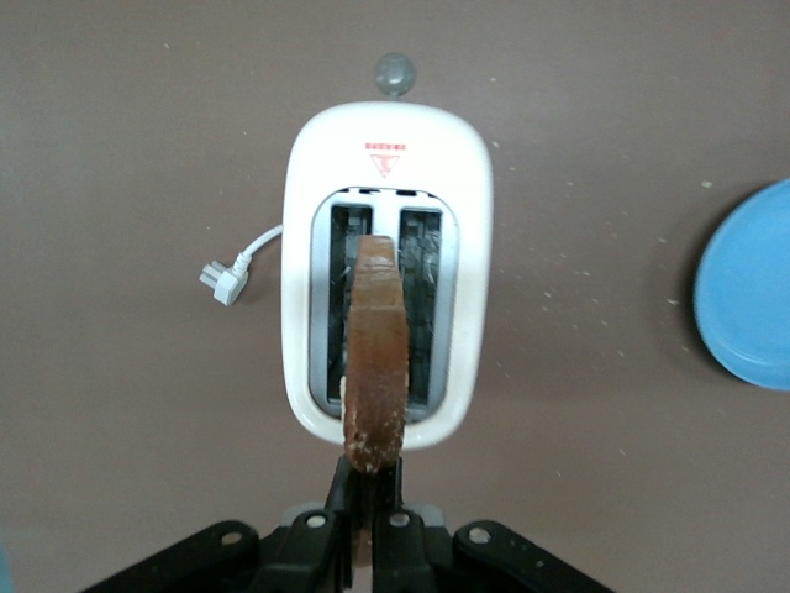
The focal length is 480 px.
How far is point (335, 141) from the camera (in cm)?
27.3
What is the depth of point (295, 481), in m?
0.506
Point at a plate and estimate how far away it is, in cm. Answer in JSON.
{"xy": [742, 287], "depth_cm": 44.1}
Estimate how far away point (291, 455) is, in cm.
49.8
